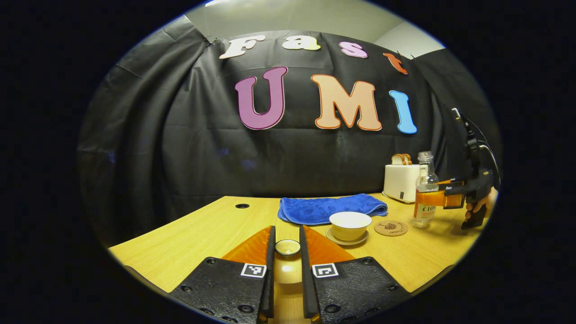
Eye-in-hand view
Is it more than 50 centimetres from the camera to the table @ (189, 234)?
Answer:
No.
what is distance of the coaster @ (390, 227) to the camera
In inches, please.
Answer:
9.9 inches.
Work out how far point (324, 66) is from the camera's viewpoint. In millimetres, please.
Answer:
562 millimetres.
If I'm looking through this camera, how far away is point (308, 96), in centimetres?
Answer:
57.3 centimetres.
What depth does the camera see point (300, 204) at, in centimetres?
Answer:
44.8 centimetres.
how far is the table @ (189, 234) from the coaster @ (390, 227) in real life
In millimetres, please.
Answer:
474 millimetres.
